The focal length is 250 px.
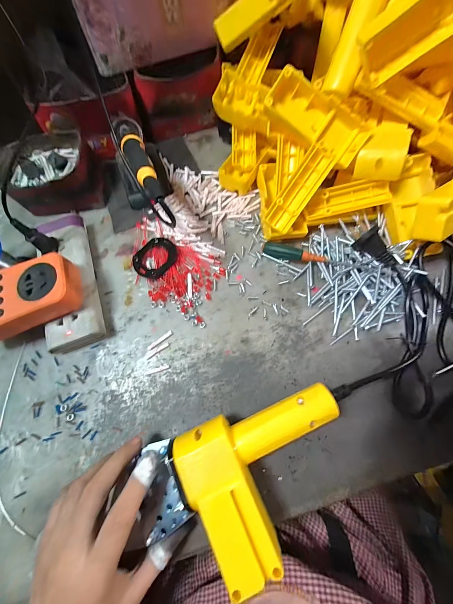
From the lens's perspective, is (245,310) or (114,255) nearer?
(245,310)

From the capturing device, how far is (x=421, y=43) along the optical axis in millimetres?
237

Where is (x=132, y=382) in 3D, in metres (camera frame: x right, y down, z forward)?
(-0.105, 0.090, 0.282)

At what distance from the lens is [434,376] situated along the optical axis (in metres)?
0.266

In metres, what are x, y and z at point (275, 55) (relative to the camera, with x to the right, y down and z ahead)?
(0.075, -0.377, 0.388)

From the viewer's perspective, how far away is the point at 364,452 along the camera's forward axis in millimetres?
249

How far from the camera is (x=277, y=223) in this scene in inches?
12.03

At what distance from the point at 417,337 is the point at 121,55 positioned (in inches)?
18.92

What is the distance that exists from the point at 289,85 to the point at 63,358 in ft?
1.302

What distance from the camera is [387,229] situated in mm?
315

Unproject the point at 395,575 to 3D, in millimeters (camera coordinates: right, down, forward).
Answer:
(204, 330, 306)

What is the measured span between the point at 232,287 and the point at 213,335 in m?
0.064

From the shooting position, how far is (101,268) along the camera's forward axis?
332mm

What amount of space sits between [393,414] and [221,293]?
0.223 meters

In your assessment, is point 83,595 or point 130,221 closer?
point 83,595

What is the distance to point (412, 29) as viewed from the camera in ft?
0.749

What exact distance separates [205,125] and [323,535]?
0.596 meters

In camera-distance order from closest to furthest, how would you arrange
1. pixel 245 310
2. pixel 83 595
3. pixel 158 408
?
pixel 83 595, pixel 158 408, pixel 245 310

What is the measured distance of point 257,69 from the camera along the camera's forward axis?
33.9 cm

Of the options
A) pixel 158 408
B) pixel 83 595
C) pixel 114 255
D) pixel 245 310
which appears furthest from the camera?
pixel 114 255

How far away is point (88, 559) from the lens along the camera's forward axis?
175mm

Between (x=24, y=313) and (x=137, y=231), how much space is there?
0.166 metres

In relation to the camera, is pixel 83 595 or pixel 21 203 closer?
pixel 83 595
